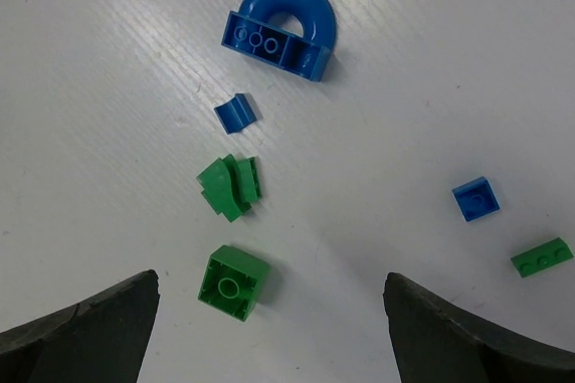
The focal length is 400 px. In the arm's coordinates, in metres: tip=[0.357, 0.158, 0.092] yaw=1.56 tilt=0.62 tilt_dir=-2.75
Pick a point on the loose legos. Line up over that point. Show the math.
Loose legos: pixel (227, 186)
Where the gripper would land: (314, 222)
Error right in the image ≈ -0.045 m
Error up in the image ≈ 0.021 m
Image right, in the arm's axes = (cos(yaw), sin(yaw)) = (cos(1.56), sin(1.56)) = (0.011, 1.000)
Image up, in the arm's axes = (-sin(yaw), cos(yaw)) = (-1.000, 0.011)
Move = error right · image right + error up · image up = -0.045 · (0.011, 1.000) + 0.021 · (-1.000, 0.011) = (-0.021, -0.045) m
Target = tip + move = (0.357, 0.158) + (-0.021, -0.045) = (0.336, 0.113) m
Distance to move = √((-0.021)² + (-0.045)²) = 0.050 m
Already lined up (within 0.02 m)? 0.050 ≥ 0.02, so no
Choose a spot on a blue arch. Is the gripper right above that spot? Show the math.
Blue arch: pixel (240, 114)
Where the gripper would land: (314, 222)
Error right in the image ≈ -0.039 m
Error up in the image ≈ 0.059 m
Image right, in the arm's axes = (cos(yaw), sin(yaw)) = (cos(1.56), sin(1.56)) = (0.011, 1.000)
Image up, in the arm's axes = (-sin(yaw), cos(yaw)) = (-1.000, 0.011)
Move = error right · image right + error up · image up = -0.039 · (0.011, 1.000) + 0.059 · (-1.000, 0.011) = (-0.059, -0.038) m
Target = tip + move = (0.357, 0.158) + (-0.059, -0.038) = (0.298, 0.120) m
Distance to move = √((-0.059)² + (-0.038)²) = 0.070 m
Lined up (within 0.02 m)? 0.070 ≥ 0.02, so no
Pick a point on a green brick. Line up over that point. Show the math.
Green brick: pixel (232, 284)
Where the gripper would land: (314, 222)
Error right in the image ≈ -0.046 m
Error up in the image ≈ -0.038 m
Image right, in the arm's axes = (cos(yaw), sin(yaw)) = (cos(1.56), sin(1.56)) = (0.011, 1.000)
Image up, in the arm's axes = (-sin(yaw), cos(yaw)) = (-1.000, 0.011)
Move = error right · image right + error up · image up = -0.046 · (0.011, 1.000) + (-0.038) · (-1.000, 0.011) = (0.037, -0.046) m
Target = tip + move = (0.357, 0.158) + (0.037, -0.046) = (0.394, 0.112) m
Distance to move = √(0.037² + (-0.046)²) = 0.059 m
Already lined up (within 0.02 m)? 0.059 ≥ 0.02, so no
